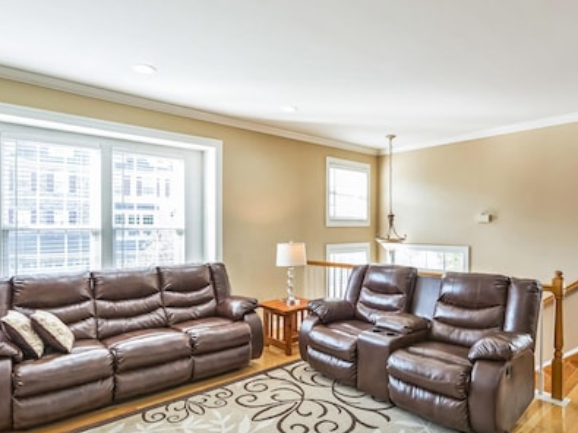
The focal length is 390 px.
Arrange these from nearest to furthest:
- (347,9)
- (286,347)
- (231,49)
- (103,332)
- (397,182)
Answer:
(347,9), (231,49), (103,332), (286,347), (397,182)

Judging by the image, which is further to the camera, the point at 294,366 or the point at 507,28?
the point at 294,366

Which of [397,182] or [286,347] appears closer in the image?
[286,347]

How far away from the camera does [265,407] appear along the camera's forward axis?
3040 mm

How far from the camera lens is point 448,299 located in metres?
3.36

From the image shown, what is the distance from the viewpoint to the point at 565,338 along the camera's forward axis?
4.53 meters

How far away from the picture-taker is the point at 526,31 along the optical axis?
2.55m

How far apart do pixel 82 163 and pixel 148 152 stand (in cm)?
68

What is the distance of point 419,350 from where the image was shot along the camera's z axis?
2.95 metres

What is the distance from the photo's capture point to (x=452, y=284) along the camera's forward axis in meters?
3.38

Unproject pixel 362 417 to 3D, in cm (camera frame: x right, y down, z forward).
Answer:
(55, 149, 284)

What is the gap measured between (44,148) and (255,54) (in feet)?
7.73

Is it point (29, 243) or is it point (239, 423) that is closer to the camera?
point (239, 423)

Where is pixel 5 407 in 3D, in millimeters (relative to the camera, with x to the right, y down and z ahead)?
(-1860, 1264, 2686)

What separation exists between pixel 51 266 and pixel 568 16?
4.73 metres

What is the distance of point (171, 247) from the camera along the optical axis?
4805mm

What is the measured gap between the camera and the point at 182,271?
4161mm

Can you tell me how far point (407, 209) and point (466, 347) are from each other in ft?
11.7

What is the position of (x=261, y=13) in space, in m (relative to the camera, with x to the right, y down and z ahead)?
(-0.16, -1.25, 2.47)

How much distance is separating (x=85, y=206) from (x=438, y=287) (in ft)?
11.9

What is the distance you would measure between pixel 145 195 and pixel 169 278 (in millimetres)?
1107

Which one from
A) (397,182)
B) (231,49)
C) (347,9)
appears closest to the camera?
(347,9)

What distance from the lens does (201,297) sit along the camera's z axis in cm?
414
